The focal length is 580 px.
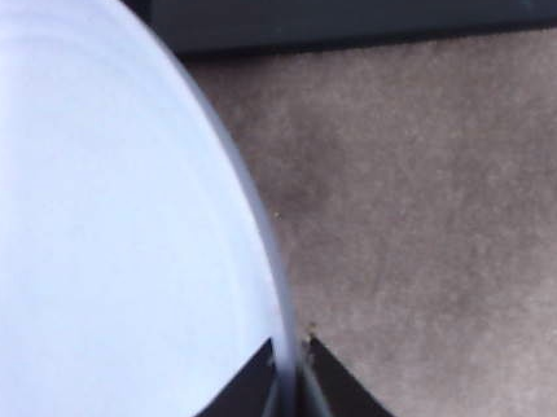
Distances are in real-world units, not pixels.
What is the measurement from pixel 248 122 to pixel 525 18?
4.99 inches

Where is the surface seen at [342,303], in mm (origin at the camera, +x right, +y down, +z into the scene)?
(28, 41, 248)

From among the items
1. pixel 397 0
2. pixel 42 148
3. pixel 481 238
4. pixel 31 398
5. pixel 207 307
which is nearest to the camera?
pixel 207 307

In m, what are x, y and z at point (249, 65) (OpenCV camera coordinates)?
(-0.014, -0.069, 0.289)

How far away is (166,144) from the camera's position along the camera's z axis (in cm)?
15.2

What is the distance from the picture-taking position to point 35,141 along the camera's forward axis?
0.586 ft

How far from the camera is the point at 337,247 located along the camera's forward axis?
0.830 ft

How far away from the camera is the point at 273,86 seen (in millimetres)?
280

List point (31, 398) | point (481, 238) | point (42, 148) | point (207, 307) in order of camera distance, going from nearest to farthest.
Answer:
1. point (207, 307)
2. point (42, 148)
3. point (31, 398)
4. point (481, 238)

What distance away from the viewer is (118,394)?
0.178 m

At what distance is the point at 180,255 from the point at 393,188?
0.389 feet

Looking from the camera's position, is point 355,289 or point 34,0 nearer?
point 34,0

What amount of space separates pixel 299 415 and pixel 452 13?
18.8 centimetres

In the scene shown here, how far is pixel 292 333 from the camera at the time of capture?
0.114m

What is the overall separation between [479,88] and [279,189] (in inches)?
3.78

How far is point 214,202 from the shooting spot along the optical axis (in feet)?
0.480

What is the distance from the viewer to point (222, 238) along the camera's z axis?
14.8cm

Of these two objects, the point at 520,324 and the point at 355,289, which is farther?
the point at 355,289

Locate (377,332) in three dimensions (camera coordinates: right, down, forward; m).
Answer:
(0.041, 0.051, 0.239)

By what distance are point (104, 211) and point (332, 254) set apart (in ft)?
0.370

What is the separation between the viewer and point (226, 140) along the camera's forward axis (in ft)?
0.379

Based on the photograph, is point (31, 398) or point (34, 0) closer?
point (34, 0)

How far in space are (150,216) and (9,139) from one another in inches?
2.29
